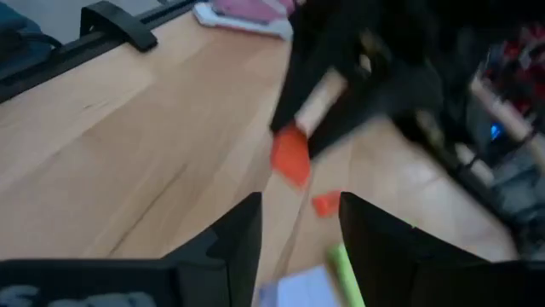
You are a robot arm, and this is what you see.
Along the gripper's pointing direction, the red eraser at x=290, y=160 lies ahead of the fingertips by 24 millimetres.
In the end effector frame, the vertical misalignment between the approach axis and the red eraser at x=290, y=160 is 8 millimetres up.
The gap from the gripper tips to the green eraser at x=337, y=252 is around 168 millimetres.
